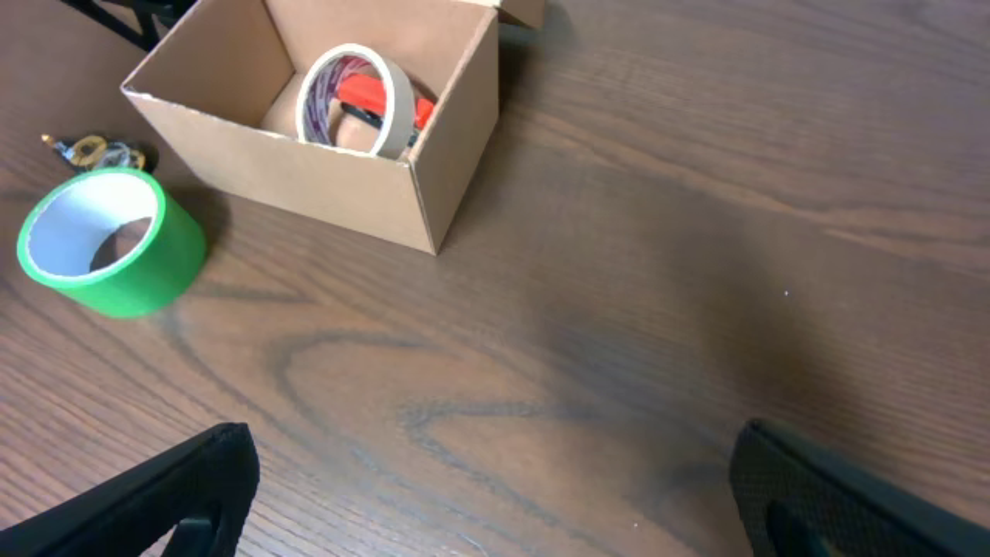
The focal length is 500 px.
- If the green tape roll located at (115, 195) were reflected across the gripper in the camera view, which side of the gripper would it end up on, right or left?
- right
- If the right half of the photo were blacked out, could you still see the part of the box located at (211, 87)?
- yes
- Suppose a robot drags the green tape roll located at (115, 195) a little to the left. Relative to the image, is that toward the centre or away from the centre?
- away from the centre
